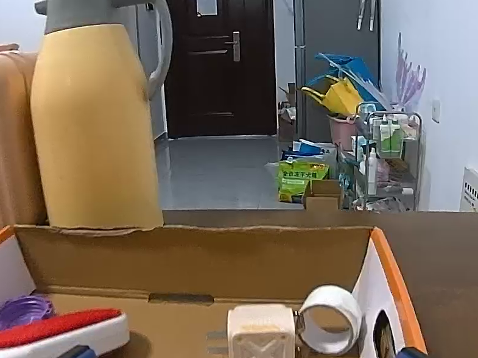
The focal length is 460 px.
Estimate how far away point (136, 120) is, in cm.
47.2
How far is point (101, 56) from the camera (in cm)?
43.1
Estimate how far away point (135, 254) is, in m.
0.382
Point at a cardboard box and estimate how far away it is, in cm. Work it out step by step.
Location: (322, 195)
Edge pixels: (304, 195), (342, 195)
Span in pixels = 342 - 304 = 38 px
Real span ≈ 19.0 cm
Distance from the camera = focal length · real span / span in pixels = 460 · 19.0 / 38 = 230.0 cm
